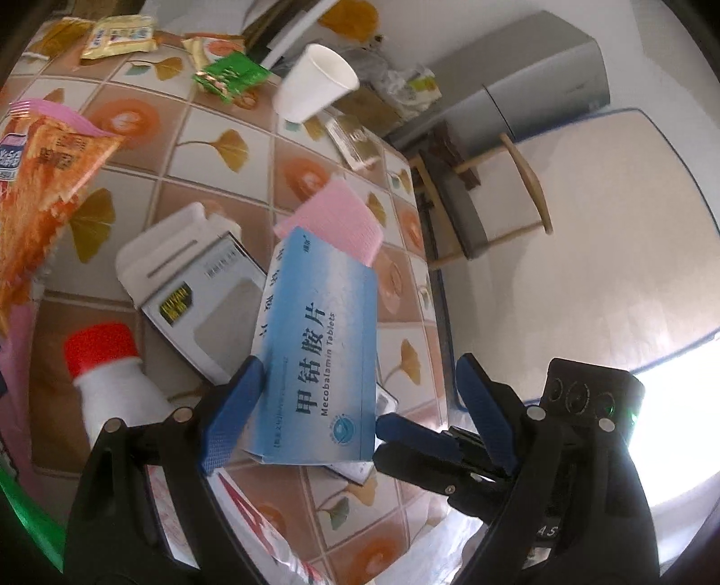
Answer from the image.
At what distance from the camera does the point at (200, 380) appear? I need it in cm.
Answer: The range from the camera to the point at (200, 380) is 14.0 centimetres.
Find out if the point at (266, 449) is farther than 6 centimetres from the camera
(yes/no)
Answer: Yes.
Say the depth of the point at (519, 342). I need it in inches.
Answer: In camera coordinates, the point at (519, 342) has a depth of 46.1 inches.
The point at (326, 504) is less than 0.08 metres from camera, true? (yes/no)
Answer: No.
